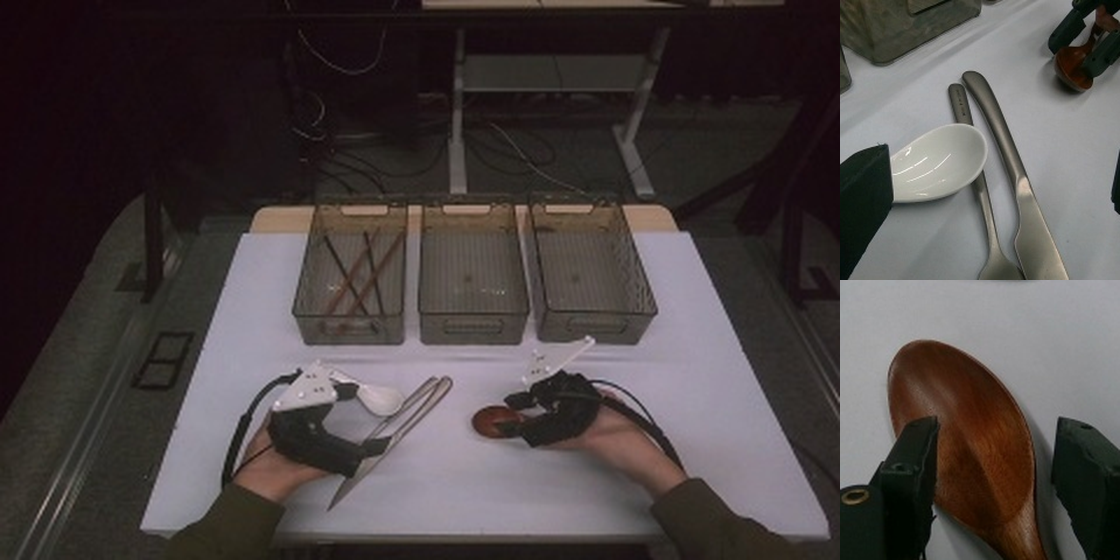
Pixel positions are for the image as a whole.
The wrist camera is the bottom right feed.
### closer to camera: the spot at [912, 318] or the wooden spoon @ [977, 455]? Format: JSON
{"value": "wooden spoon @ [977, 455]"}

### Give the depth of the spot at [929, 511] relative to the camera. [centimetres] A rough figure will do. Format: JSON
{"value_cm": 8}

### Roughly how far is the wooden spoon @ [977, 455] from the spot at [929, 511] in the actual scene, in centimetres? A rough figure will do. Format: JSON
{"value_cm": 2}

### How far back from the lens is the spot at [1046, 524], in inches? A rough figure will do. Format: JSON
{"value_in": 4}

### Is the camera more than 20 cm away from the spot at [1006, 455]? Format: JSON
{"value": false}

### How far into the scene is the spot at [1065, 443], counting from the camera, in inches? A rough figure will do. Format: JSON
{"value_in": 3}

